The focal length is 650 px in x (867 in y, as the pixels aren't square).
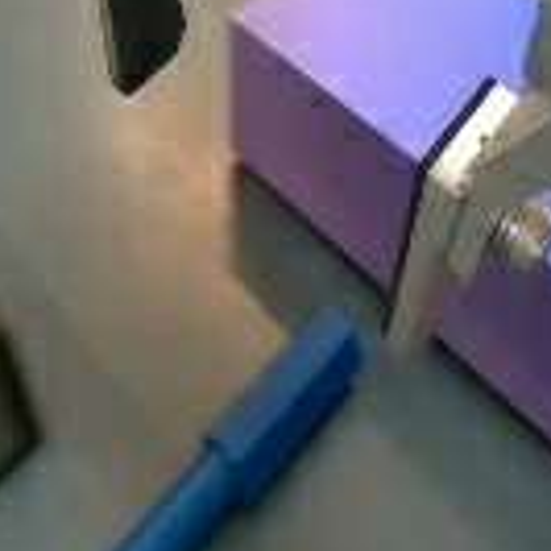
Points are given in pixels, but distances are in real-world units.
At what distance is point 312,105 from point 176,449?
0.334ft

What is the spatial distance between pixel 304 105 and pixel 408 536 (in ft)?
0.38

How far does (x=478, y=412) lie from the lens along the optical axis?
22.7cm

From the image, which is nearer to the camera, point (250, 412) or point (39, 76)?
point (250, 412)

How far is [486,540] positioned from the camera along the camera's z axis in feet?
0.67

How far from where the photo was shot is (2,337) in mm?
176

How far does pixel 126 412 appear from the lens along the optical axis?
219mm

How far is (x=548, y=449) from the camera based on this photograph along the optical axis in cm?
22.1

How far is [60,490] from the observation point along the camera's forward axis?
203 mm

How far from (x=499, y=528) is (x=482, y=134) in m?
0.13

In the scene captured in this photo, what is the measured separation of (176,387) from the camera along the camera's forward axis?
0.739ft

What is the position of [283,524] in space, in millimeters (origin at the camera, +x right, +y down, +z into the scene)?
(2, 59, 202)

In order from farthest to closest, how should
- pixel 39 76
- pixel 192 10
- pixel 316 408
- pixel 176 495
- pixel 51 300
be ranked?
pixel 192 10 > pixel 39 76 > pixel 51 300 > pixel 316 408 > pixel 176 495

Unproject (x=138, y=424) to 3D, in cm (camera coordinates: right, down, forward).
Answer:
(-4.7, 3.8, 21.7)

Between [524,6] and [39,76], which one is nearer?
[524,6]

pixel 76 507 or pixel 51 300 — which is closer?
pixel 76 507

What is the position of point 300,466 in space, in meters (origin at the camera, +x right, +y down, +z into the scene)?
(0.008, 0.047, 0.213)

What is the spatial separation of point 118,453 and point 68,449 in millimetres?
17

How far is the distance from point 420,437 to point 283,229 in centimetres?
8.4

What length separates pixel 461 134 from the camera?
113 millimetres

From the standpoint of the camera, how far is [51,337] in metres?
0.23

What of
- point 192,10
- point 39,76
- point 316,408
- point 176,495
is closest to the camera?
point 176,495

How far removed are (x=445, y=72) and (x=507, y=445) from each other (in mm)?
99
